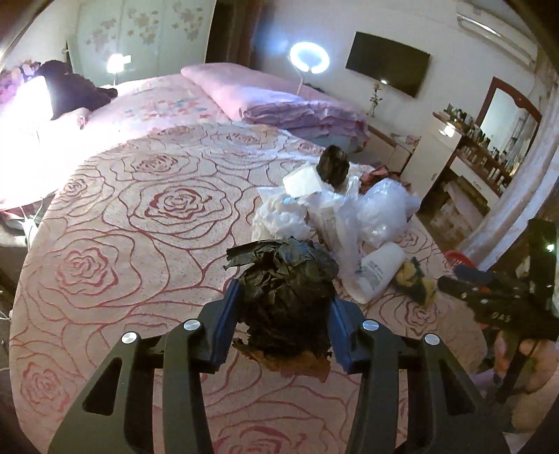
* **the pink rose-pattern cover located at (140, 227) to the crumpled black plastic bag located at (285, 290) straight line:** 180 millimetres.
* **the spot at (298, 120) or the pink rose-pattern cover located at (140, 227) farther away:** The spot at (298, 120).
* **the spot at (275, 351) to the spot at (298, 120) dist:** 927 millimetres.
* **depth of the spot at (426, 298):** 198 millimetres.
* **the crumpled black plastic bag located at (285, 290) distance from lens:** 101 millimetres.
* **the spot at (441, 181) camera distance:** 1374 millimetres.
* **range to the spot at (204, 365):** 62 millimetres.
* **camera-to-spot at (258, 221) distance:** 192 millimetres.
